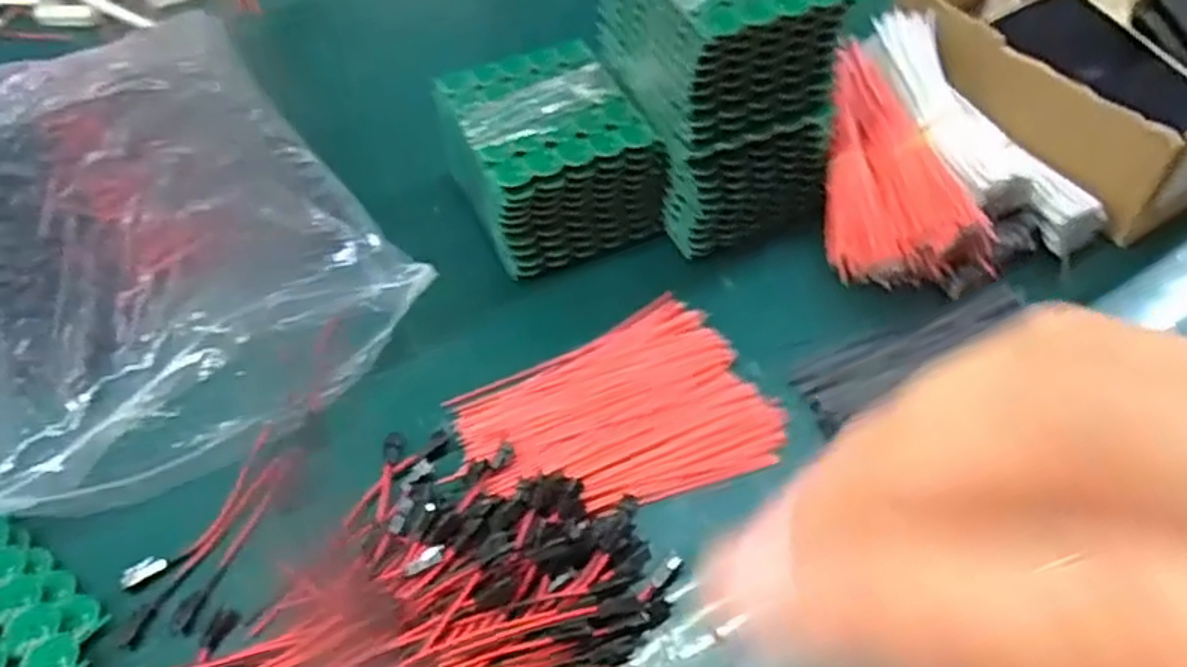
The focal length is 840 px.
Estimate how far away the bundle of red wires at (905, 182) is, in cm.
50.6
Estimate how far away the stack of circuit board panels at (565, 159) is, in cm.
51.1
